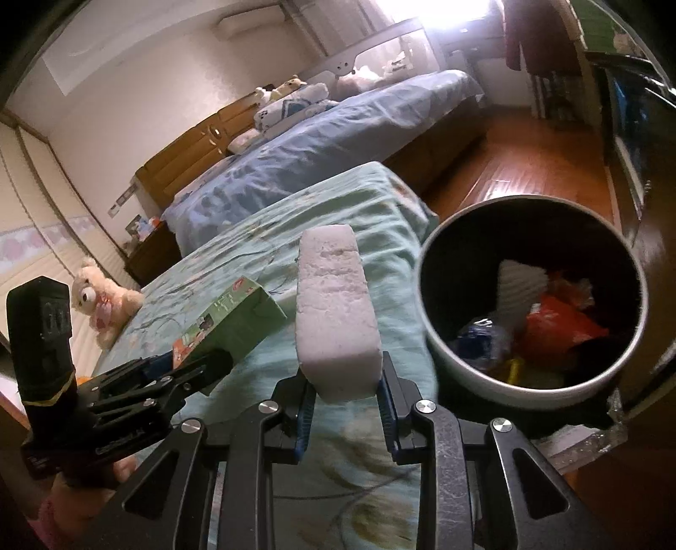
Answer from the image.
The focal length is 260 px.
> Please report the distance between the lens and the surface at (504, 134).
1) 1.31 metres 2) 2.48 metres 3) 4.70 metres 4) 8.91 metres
1) 1.31 metres
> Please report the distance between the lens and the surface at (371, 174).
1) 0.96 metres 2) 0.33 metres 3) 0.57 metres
2) 0.33 metres
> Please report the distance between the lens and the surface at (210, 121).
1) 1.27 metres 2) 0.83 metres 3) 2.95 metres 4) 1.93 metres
4) 1.93 metres
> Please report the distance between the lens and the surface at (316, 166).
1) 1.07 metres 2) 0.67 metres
2) 0.67 metres
